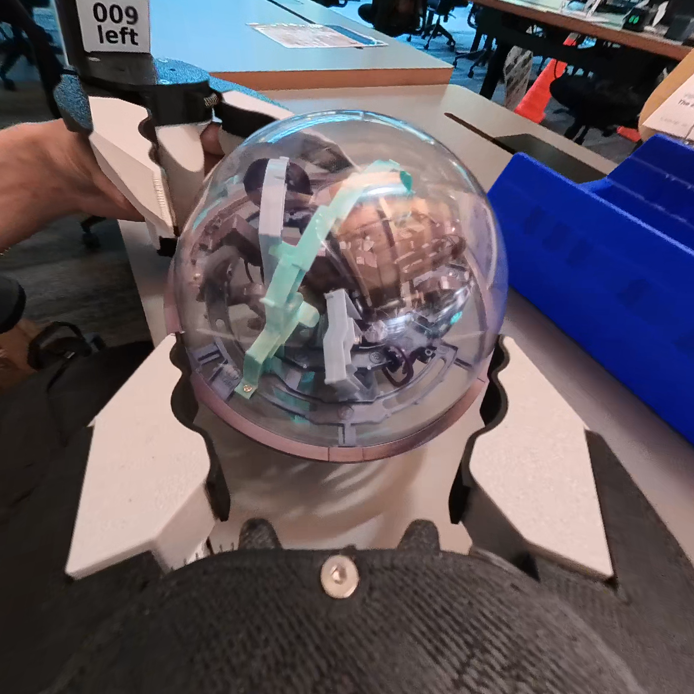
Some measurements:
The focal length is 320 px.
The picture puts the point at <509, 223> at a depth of 11.7 in.
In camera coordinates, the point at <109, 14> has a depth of 7.1 in.
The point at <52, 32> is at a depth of 104.8 in.
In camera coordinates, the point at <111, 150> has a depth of 5.5 in.
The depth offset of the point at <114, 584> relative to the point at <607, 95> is -69.2 in.
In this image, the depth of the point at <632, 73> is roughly 52.8 in.
